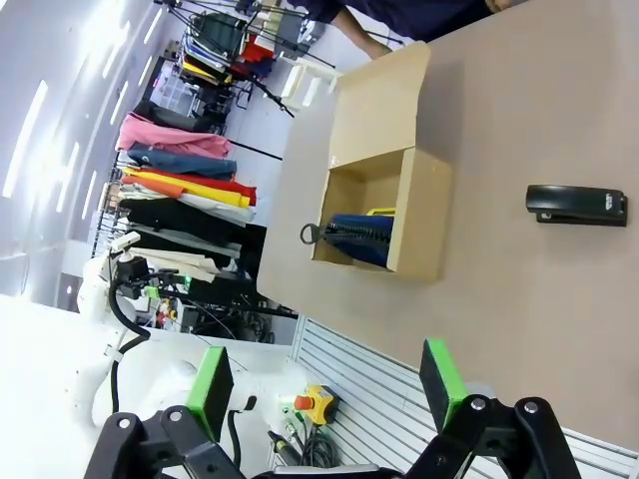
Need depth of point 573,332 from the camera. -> Approx. 0.32 metres.
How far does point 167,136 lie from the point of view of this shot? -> Approx. 1.96 metres.
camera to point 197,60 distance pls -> Approx. 4.30 metres.
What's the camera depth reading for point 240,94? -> Approx. 5.99 metres.
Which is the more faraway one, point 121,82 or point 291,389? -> Point 121,82.
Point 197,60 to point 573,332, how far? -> Approx. 5.16 metres.
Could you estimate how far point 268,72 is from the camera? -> Approx. 4.76 metres.
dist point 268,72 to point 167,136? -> Approx. 3.36 metres.
